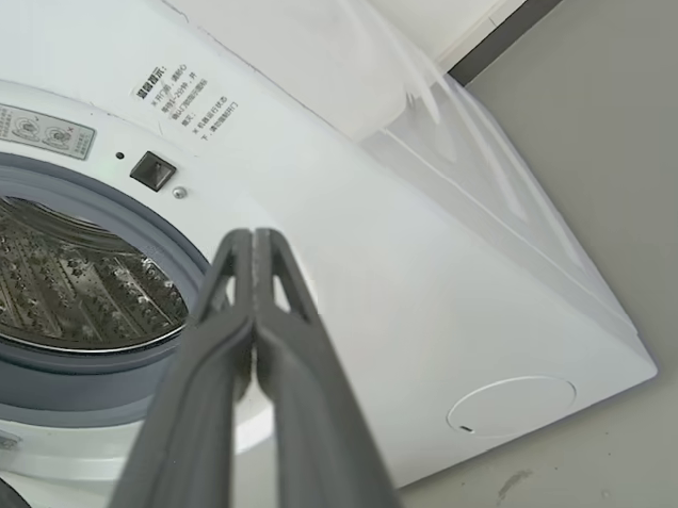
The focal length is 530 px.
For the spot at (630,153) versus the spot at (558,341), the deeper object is the spot at (630,153).
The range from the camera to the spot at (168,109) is 267 mm.
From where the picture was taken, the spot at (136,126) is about 293 mm away.
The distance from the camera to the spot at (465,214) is 379 mm.
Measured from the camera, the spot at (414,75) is 613 mm away.
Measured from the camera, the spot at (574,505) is 546 mm away.
